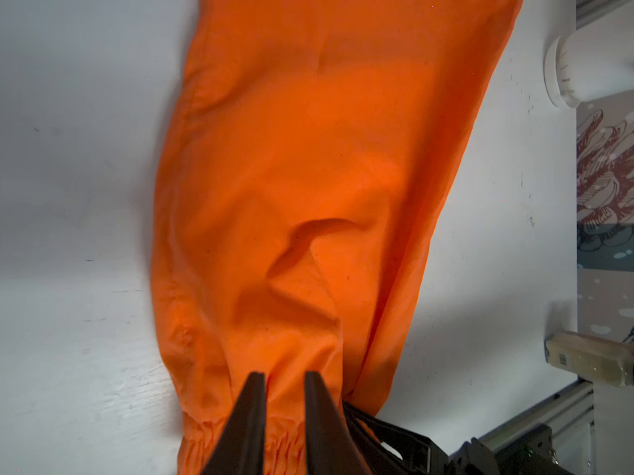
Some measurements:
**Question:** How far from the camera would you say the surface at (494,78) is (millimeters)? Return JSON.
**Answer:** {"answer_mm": 404}

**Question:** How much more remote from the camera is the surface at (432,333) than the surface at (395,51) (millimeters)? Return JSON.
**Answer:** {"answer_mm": 69}

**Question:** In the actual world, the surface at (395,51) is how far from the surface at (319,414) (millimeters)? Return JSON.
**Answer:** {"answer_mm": 289}

